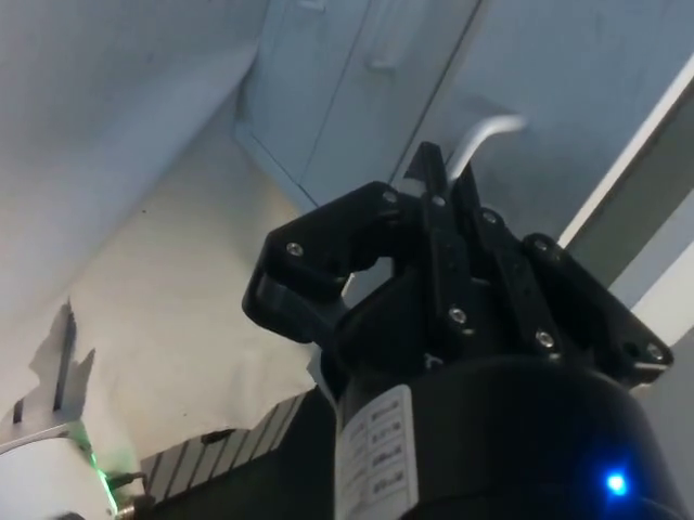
<question>The surface at (174,433) vs the surface at (110,347): is the first one nearer the camera?
1: Yes
2: No</question>
<answer>2: No</answer>
<question>The surface at (206,330) vs the surface at (473,35): is the first one nearer the camera?
1: Yes
2: No</question>
<answer>2: No</answer>
<question>The surface at (63,200) vs the surface at (187,330): is the first one nearer the camera?
1: No
2: Yes</question>
<answer>2: Yes</answer>
<question>camera to the surface at (77,465) distance pls
1: 708 millimeters
2: 1285 millimeters
3: 390 millimeters
4: 2331 millimeters</question>
<answer>1: 708 millimeters</answer>
<question>Between the surface at (77,465) and the surface at (187,330), what's the distance?
1: 179 millimeters
2: 252 millimeters
3: 353 millimeters</question>
<answer>1: 179 millimeters</answer>
